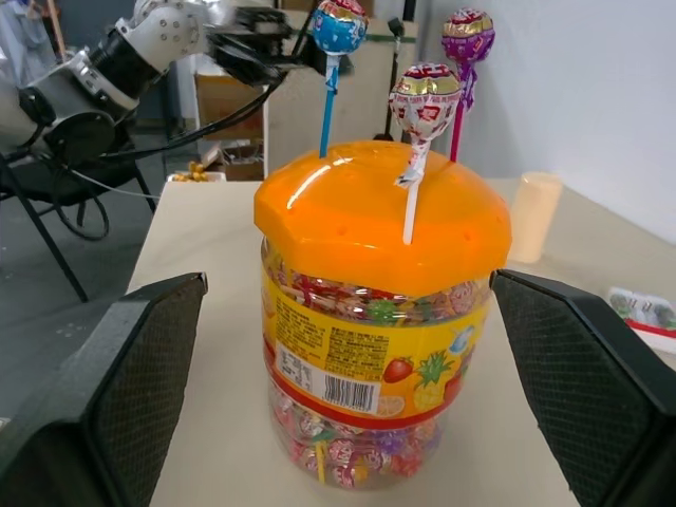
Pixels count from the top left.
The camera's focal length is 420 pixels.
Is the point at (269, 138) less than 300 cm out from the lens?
yes
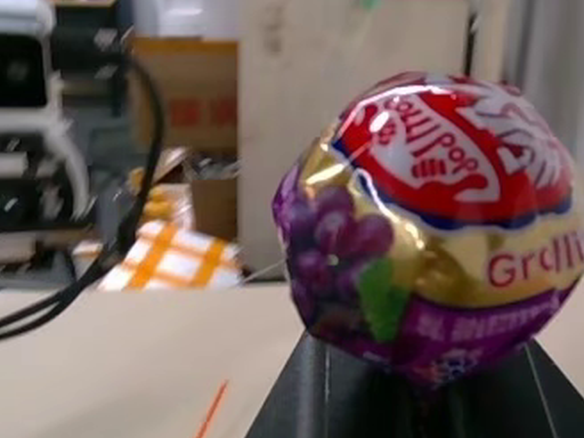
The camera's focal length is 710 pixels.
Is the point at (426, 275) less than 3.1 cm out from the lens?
no
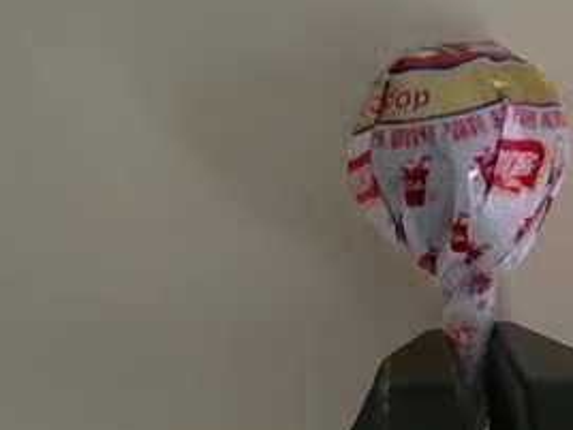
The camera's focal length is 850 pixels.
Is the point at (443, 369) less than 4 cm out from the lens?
no
